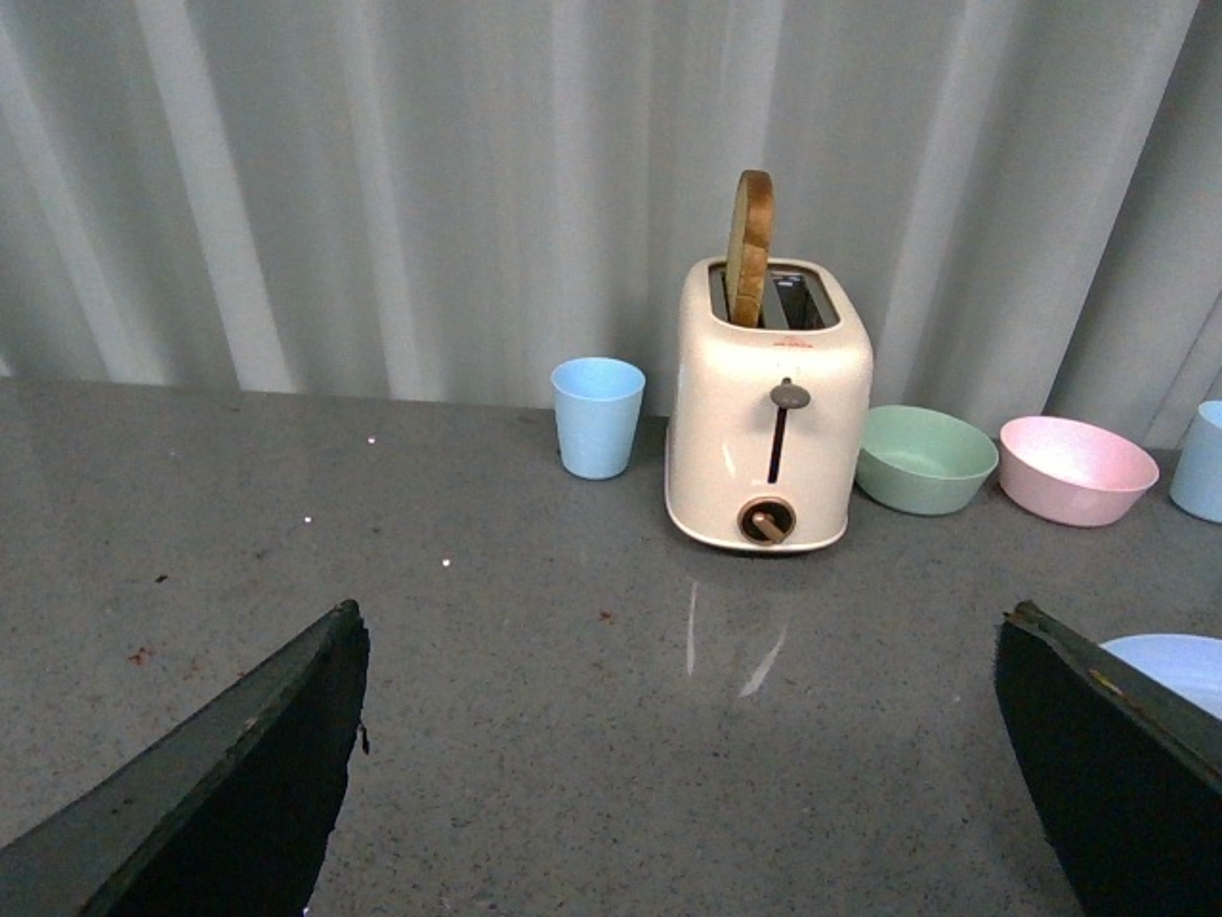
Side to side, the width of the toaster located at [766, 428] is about 12.8 centimetres.
